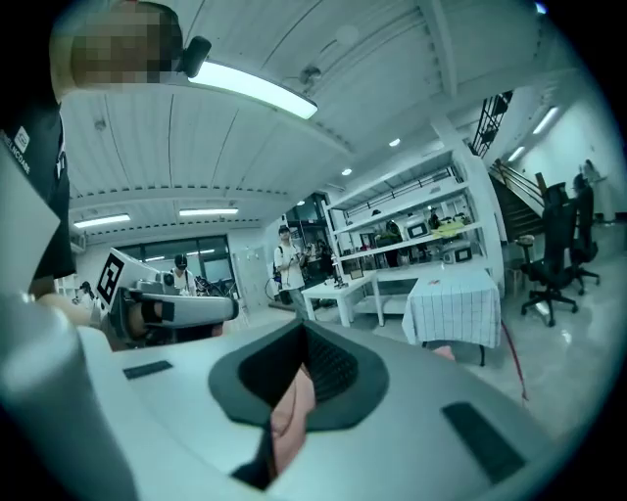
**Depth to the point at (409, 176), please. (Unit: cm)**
161.9 cm.

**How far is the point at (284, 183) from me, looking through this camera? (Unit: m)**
3.023 m.

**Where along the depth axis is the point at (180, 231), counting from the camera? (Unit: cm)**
335.5 cm.

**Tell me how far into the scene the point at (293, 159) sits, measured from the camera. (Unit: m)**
2.307 m.

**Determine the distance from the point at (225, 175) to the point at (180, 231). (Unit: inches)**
98.2 in.

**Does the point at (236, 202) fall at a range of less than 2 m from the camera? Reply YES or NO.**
NO.

